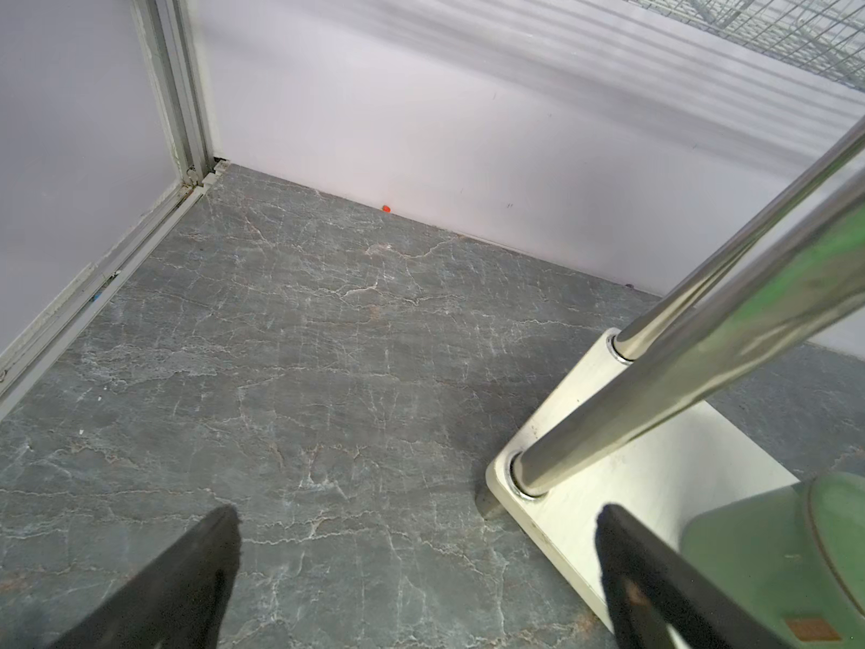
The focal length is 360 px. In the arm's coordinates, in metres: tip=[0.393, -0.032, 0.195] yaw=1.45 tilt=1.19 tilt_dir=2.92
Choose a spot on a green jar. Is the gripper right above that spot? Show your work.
Green jar: at (813, 550)
Spot straight below the gripper: (340, 601)
Error right in the picture ≈ 0.197 m
Error up in the picture ≈ 0.008 m
Picture right, in the arm's axes = (cos(yaw), sin(yaw)) = (cos(1.45), sin(1.45)) = (0.121, 0.993)
Picture up, in the arm's axes = (-sin(yaw), cos(yaw)) = (-0.993, 0.121)
Move = error right × picture right + error up × picture up = 0.197 × (0.121, 0.993) + 0.008 × (-0.993, 0.121) = (0.016, 0.197) m
New position = tip + move = (0.393, -0.032) + (0.016, 0.197) = (0.409, 0.165) m
Distance to move = √(0.016² + 0.197²) = 0.198 m
Lined up (within 0.02 m)? 0.198 ≥ 0.02, so no
